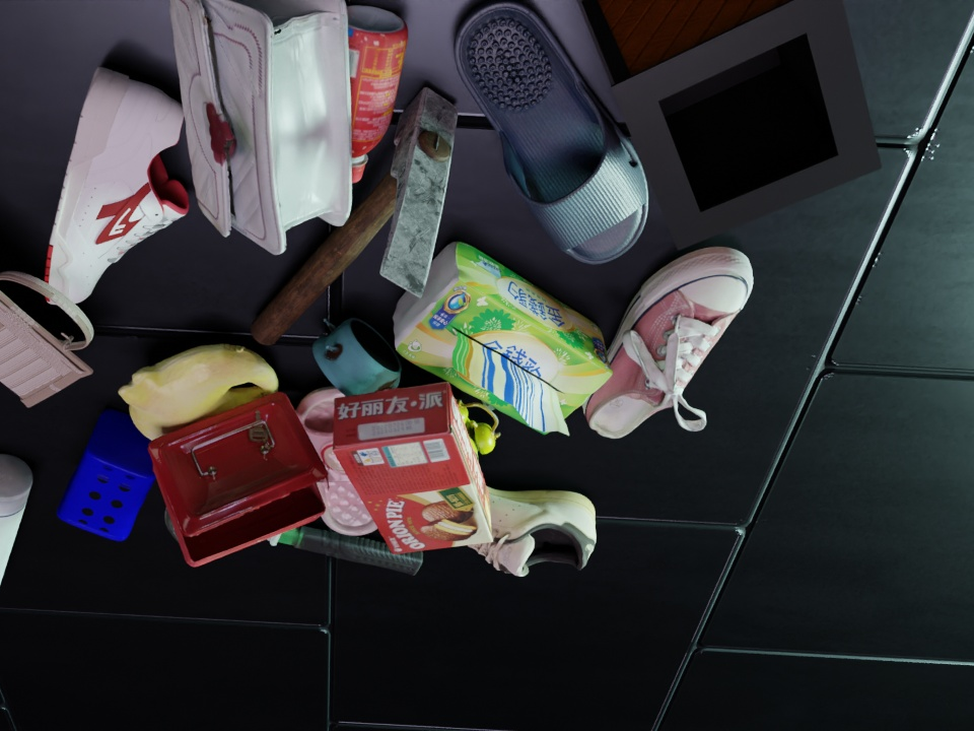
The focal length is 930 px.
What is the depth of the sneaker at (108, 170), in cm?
82.5
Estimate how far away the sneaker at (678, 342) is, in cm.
90.2
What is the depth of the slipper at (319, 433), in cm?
103.2
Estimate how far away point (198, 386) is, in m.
0.937
